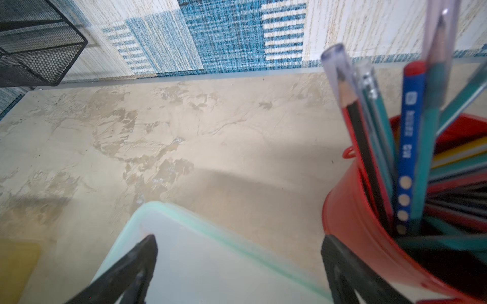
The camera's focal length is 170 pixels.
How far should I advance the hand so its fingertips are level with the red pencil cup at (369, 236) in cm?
0.6cm
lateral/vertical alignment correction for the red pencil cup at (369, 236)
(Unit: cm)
right 7.4cm / up 0.2cm
